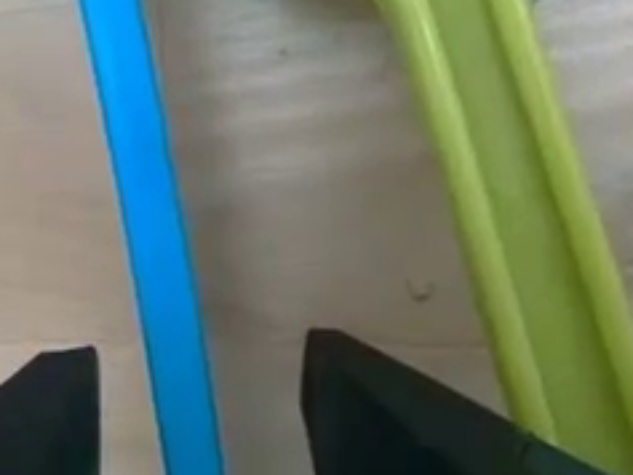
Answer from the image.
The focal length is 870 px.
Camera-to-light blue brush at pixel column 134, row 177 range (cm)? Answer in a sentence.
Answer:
The z-distance from the camera to the light blue brush at pixel column 134, row 177 is 10.8 centimeters.
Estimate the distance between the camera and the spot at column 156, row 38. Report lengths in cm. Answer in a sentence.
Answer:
The spot at column 156, row 38 lies at roughly 11.8 centimeters from the camera.
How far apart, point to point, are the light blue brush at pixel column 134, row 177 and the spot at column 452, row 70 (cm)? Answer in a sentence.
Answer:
The distance separating the light blue brush at pixel column 134, row 177 and the spot at column 452, row 70 is roughly 4.0 centimeters.
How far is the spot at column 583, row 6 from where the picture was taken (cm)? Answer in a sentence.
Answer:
The spot at column 583, row 6 appears at a camera distance of 11.2 centimeters.
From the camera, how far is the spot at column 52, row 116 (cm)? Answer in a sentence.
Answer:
From the viewpoint of this photo, the spot at column 52, row 116 is 12.1 centimeters away.
